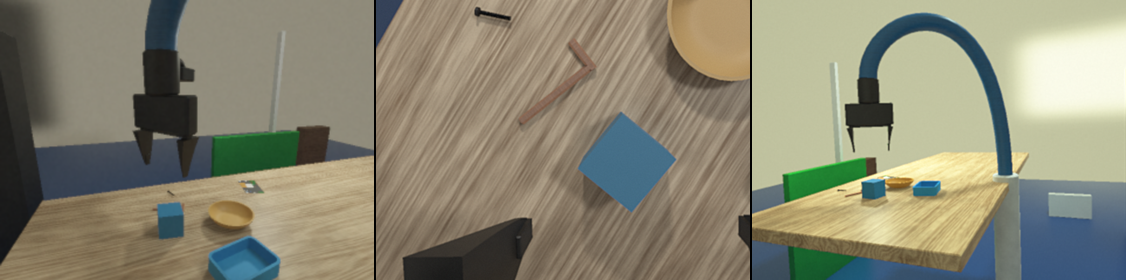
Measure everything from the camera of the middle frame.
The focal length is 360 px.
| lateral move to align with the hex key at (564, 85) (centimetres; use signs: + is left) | 5 |
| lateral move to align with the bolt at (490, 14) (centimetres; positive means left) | 11 |
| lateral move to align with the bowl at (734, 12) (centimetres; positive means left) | -9 |
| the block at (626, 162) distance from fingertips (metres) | 0.09 |
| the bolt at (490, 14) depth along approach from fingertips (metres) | 0.13 |
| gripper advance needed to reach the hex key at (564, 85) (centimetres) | 13 |
